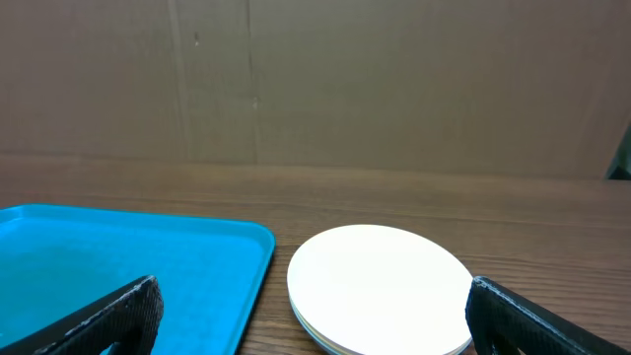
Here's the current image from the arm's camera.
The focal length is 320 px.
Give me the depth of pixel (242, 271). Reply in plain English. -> Measured from the camera, pixel (242, 271) is 14.3 in away.
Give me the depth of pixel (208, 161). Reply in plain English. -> Measured from the camera, pixel (208, 161) is 25.9 in away.
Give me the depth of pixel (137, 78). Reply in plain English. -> Measured from the camera, pixel (137, 78) is 23.8 in away.
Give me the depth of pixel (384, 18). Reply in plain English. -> Measured from the camera, pixel (384, 18) is 20.6 in away.
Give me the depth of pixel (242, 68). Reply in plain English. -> Measured from the camera, pixel (242, 68) is 22.8 in away.
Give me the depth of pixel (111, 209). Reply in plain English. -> Measured from the camera, pixel (111, 209) is 19.2 in away.
